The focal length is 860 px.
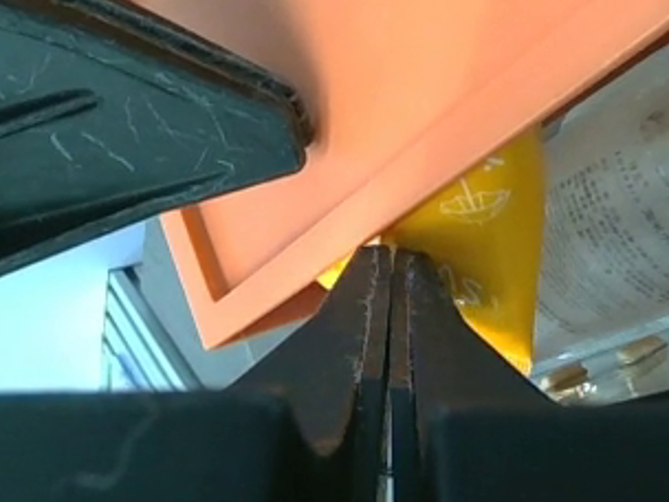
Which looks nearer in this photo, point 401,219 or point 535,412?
point 535,412

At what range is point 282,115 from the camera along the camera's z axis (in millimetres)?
148

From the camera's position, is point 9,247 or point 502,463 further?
point 9,247

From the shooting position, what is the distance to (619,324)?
5.67 inches

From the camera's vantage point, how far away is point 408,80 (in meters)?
0.127

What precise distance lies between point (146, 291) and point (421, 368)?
0.580 metres

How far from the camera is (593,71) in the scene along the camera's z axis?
0.097 meters

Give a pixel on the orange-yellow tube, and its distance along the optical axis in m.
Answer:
[485, 227], 0.134 m

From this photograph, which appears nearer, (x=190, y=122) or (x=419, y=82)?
(x=419, y=82)

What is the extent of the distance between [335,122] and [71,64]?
44mm

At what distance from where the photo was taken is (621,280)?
0.138 m

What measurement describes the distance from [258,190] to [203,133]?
28mm

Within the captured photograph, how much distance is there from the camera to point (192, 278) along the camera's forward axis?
20.2 centimetres

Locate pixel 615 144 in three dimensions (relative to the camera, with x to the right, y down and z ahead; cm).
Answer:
(4.5, -1.7, 13.4)

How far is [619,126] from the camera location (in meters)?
0.134

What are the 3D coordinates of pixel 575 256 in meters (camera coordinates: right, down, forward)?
(0.040, 0.001, 0.140)

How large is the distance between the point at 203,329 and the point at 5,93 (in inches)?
3.08

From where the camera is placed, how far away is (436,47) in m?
0.120
